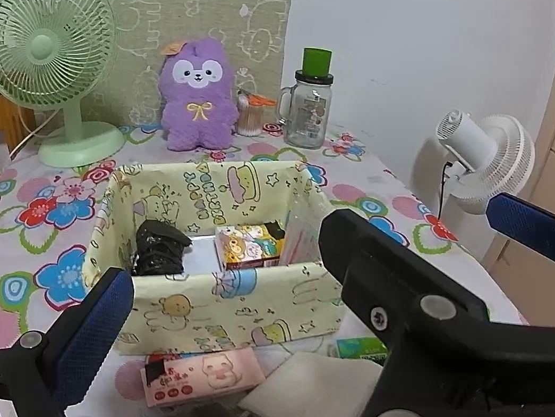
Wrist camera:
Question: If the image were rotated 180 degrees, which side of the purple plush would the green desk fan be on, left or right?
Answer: right

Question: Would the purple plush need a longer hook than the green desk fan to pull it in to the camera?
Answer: yes

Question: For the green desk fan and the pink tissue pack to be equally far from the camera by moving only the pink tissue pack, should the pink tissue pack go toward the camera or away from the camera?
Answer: away from the camera

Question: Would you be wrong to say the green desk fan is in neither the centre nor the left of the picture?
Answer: yes

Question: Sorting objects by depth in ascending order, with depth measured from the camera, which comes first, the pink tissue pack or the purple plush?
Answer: the pink tissue pack

